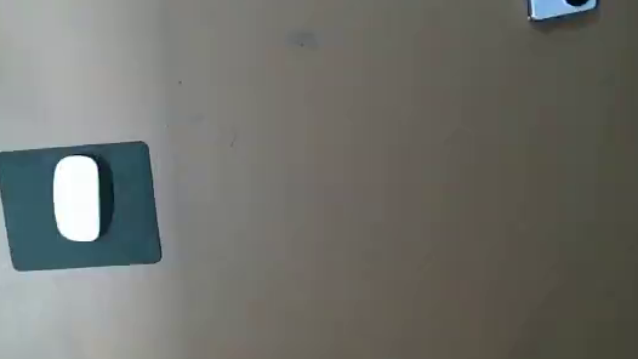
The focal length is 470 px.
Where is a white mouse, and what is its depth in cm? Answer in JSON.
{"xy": [75, 178], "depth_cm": 59.8}
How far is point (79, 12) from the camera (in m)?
0.582
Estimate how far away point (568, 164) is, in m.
0.587
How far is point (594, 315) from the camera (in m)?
0.615
